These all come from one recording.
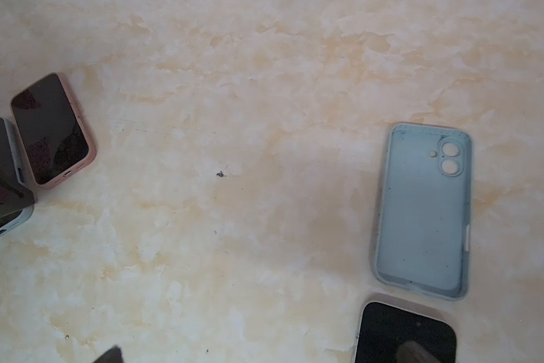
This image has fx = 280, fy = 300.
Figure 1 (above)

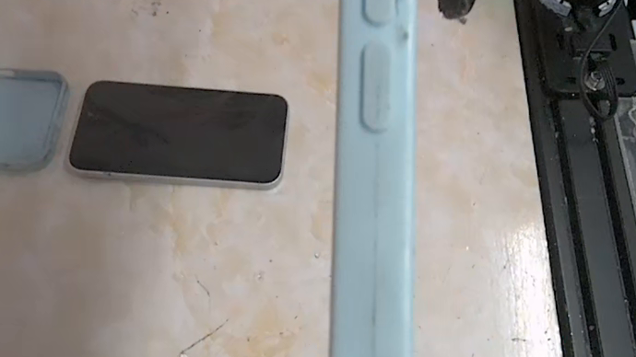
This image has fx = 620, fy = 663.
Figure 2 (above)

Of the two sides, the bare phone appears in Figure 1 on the right.
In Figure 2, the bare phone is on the left.
